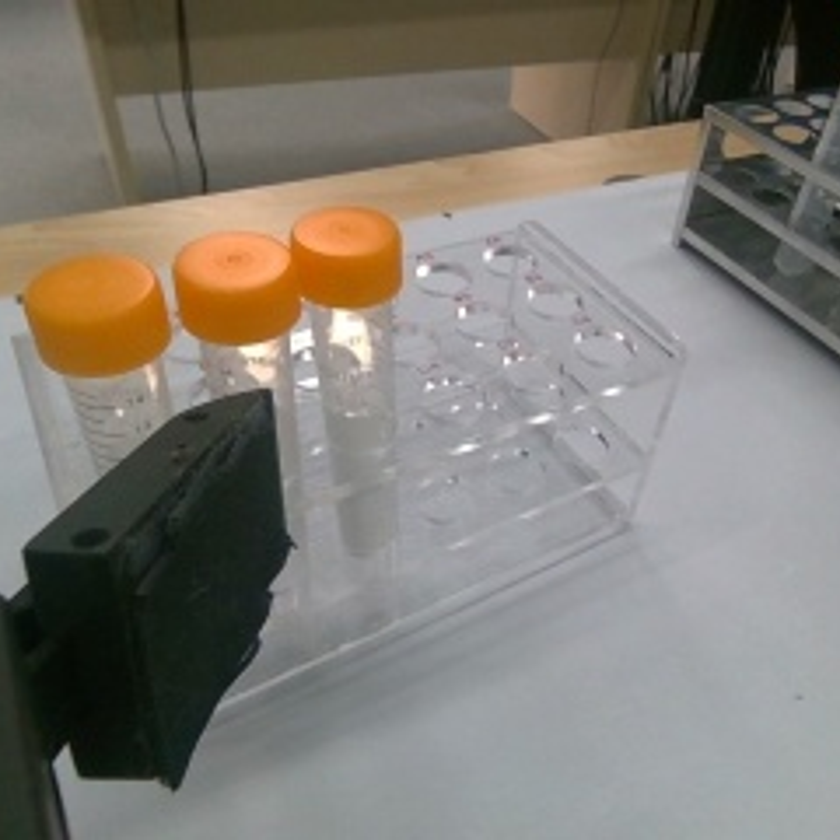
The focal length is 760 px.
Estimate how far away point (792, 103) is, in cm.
36.0
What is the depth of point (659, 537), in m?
0.253
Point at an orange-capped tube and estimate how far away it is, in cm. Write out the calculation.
Position in the image: (92, 299)
Edges: (65, 375), (169, 325)
Apparent size = √((169 - 65)² + (375 - 325)²) = 115 px
Actual size ≈ 1.8 cm
Distance = focal length × actual size / apparent size = 760 × 1.8 / 115 = 11.9 cm
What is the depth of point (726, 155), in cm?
38.5
